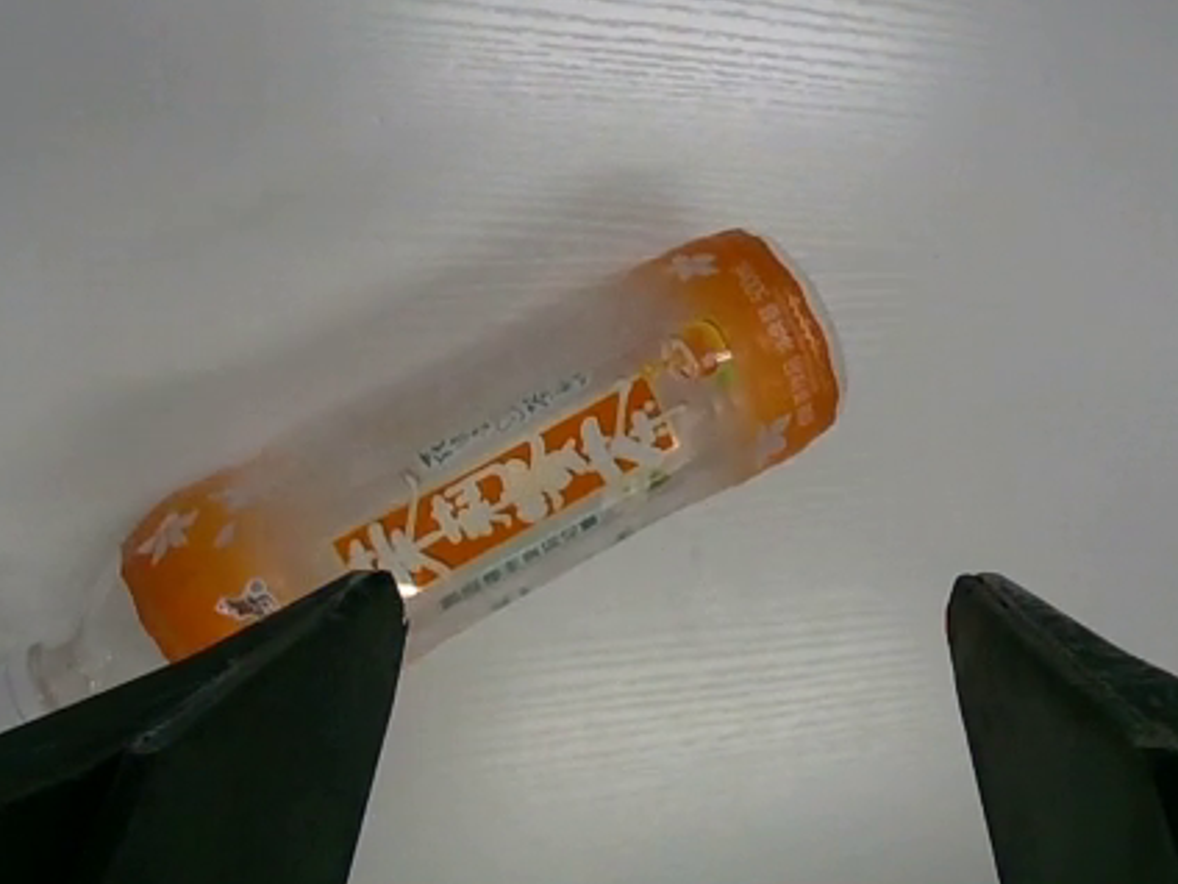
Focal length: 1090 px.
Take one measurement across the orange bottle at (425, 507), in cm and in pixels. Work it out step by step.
Real size ≈ 22.6 cm
Opposite edges: (31, 698), (819, 317)
Size in pixels = √((819 - 31)² + (698 - 317)²) = 875 px
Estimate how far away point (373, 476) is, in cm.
25.1
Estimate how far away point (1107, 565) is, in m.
0.403
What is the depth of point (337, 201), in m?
0.288
